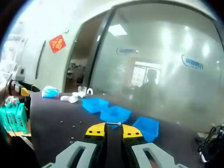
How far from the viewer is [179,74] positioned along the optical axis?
43.6cm

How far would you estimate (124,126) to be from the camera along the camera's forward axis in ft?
0.30

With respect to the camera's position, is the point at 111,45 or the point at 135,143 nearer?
the point at 135,143

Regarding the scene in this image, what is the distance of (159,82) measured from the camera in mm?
533

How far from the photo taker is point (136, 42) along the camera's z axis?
2.162 feet

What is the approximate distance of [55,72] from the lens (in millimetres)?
1337

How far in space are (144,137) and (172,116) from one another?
0.40 meters

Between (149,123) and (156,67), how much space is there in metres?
0.44

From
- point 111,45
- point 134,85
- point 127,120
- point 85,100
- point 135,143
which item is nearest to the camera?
point 135,143

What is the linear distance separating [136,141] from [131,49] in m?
0.76

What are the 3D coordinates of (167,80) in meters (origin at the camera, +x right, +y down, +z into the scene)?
(0.434, -0.031, 0.494)

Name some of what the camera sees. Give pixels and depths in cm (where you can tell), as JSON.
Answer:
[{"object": "small screw", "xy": [114, 123]}, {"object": "bins", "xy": [115, 113], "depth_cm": 48.7}]

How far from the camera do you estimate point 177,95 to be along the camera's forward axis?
438 millimetres

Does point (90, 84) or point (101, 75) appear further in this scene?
point (90, 84)

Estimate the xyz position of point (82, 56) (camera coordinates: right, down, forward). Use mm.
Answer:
(-562, -531, 1358)

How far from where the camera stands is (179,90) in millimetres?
430

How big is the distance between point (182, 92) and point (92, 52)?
1.07 m

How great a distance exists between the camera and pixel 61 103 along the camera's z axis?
16.46 inches
